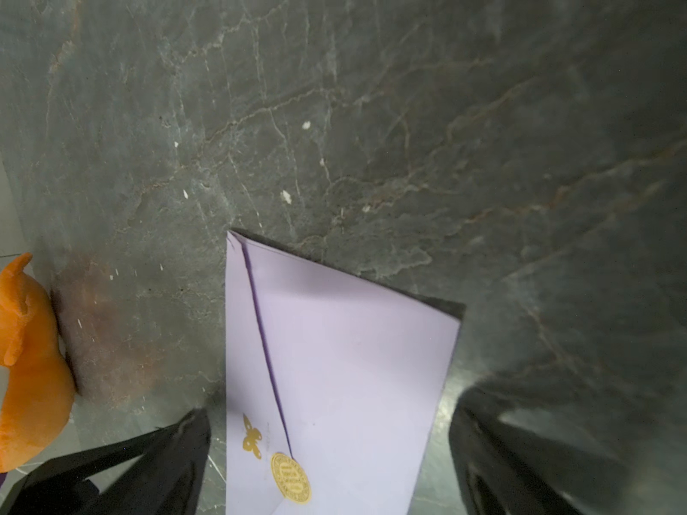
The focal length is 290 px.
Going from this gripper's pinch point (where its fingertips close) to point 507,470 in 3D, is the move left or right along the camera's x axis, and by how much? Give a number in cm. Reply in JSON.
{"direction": "right", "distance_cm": 4.2}

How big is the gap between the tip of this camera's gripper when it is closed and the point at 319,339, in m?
0.033

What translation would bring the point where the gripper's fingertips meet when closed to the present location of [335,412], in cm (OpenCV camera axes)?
(-0.1, 1.2, 3.0)

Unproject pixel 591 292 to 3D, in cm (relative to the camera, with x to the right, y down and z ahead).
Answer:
(6.0, 0.8, 7.2)

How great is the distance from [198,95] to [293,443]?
0.536 feet

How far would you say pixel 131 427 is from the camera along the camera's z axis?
269 millimetres

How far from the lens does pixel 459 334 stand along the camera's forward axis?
9.1 centimetres

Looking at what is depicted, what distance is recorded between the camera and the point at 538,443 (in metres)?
0.085

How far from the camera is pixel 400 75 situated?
8.5cm

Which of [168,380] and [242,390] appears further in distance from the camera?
[168,380]

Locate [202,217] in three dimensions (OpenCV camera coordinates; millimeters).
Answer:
(-74, -19, 148)

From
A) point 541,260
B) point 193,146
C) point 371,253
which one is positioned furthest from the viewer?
point 193,146

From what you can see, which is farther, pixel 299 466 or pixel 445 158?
pixel 299 466

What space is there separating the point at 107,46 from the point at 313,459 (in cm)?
24.2

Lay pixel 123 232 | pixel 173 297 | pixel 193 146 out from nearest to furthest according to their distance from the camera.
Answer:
pixel 193 146 < pixel 173 297 < pixel 123 232

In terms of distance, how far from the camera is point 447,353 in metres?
0.094

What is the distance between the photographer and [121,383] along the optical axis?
0.259 meters

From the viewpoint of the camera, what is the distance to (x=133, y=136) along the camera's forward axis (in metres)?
0.168

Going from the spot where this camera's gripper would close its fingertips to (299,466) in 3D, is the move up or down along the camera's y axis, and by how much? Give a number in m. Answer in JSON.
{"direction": "down", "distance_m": 0.048}

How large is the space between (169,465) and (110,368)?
27.4 centimetres

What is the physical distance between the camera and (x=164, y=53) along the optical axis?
139mm

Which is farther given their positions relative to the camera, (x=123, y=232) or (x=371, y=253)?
(x=123, y=232)

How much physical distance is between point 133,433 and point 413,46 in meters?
0.361

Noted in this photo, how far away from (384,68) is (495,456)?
105mm

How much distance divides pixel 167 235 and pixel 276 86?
111 millimetres

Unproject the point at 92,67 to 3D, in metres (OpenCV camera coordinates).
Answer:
(-0.159, -0.113, 0.178)

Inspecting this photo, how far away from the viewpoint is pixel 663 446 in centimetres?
7.1
